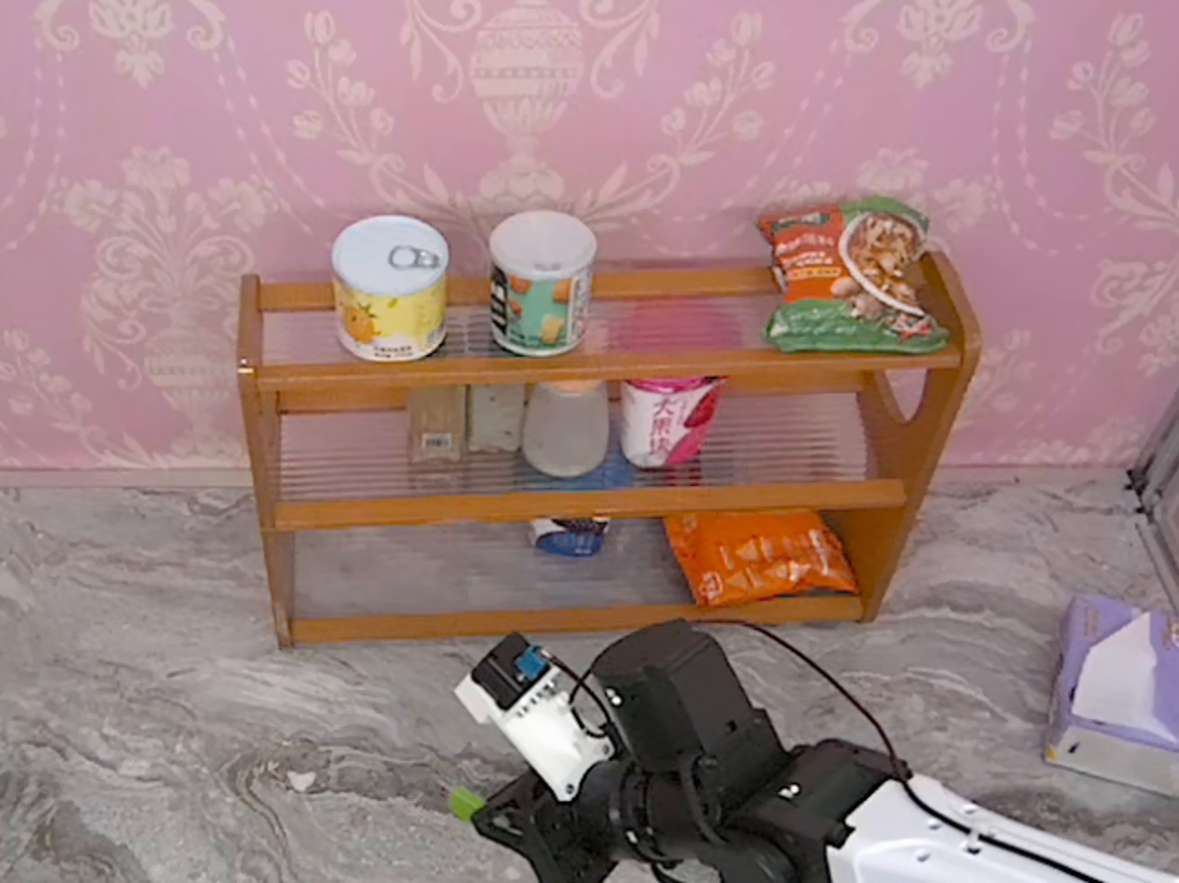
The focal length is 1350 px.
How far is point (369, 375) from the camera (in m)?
0.88
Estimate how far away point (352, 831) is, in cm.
100.2
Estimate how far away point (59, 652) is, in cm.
111.3
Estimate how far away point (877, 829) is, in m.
0.60
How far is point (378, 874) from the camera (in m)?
0.98
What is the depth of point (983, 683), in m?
1.09
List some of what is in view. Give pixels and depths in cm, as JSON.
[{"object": "wooden shelf rack", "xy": [686, 463], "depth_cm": 99.6}, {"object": "green orange can", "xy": [540, 259], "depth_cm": 86.2}, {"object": "green red snack packet", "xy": [851, 277], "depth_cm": 88.9}, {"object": "white plastic bottle", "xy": [565, 421], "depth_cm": 100.7}, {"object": "orange snack bag", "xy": [731, 558], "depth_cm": 111.4}, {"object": "yellow white can", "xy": [390, 272], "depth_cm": 86.6}]
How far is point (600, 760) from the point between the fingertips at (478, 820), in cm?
11.2
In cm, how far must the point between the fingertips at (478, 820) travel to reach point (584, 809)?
11.6
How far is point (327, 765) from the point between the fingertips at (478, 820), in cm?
22.2
